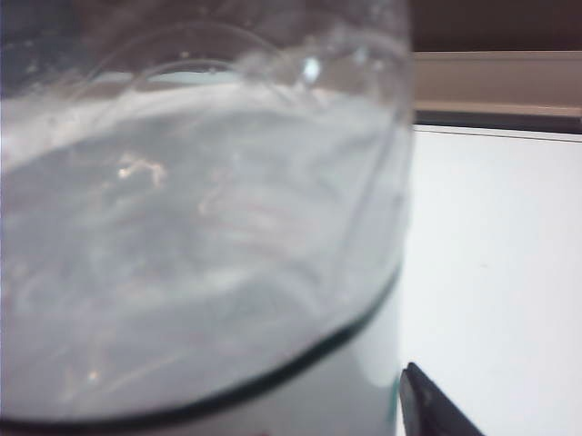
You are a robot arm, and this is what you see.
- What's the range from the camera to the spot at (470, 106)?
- 47.5 cm.
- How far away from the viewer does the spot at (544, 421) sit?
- 15.3 cm.
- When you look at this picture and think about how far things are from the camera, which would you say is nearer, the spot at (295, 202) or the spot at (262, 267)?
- The spot at (262, 267).
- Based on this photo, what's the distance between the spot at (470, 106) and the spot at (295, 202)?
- 28.6 cm.
